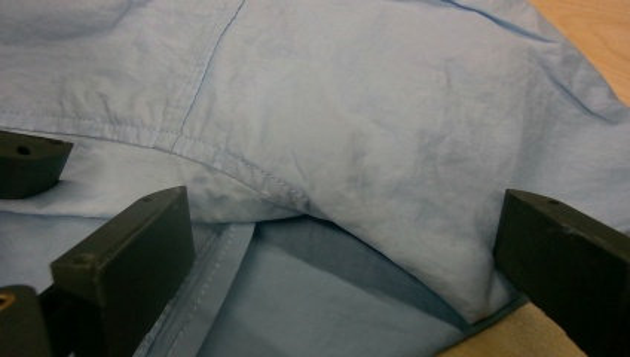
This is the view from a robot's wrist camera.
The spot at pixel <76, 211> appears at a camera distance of 8.7 cm.
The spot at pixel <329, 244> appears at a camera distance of 9.3 cm.
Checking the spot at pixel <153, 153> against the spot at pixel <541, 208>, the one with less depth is the spot at pixel <541, 208>.
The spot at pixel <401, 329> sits 8.4 cm from the camera.
